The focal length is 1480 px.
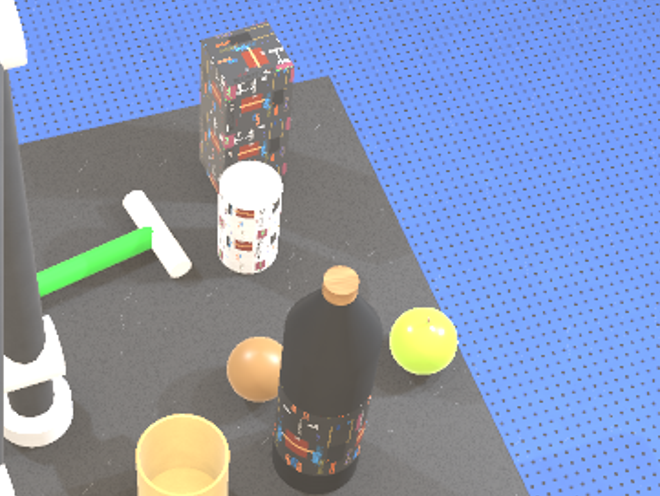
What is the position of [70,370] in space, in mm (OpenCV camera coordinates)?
(-271, 128, 1537)

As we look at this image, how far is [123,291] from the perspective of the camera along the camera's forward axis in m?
1.601

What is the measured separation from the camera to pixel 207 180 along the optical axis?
170.0 centimetres

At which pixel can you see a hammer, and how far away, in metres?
(95,260), 1.594 metres

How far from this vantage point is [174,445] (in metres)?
1.438

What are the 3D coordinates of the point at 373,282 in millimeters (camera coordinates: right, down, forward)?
(48, 38, 1634)

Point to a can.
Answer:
[249,216]

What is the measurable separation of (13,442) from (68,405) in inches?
2.63

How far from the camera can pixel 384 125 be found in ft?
8.581

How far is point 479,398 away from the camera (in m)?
1.558

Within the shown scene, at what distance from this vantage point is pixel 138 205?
1639 mm

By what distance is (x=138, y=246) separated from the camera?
161.3cm

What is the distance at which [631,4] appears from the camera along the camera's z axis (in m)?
2.841
